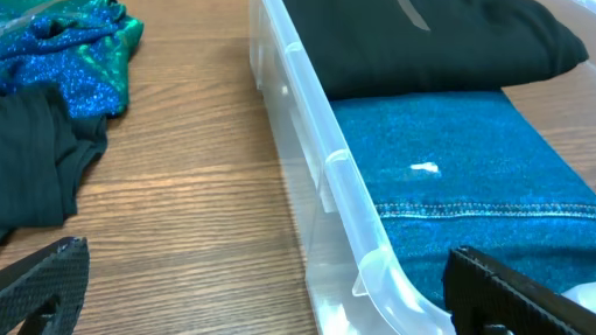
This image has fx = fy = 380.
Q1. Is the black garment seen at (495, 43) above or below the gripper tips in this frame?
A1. above

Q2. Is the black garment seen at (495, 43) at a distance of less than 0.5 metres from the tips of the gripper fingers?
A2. yes

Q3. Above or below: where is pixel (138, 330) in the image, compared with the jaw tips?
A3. below

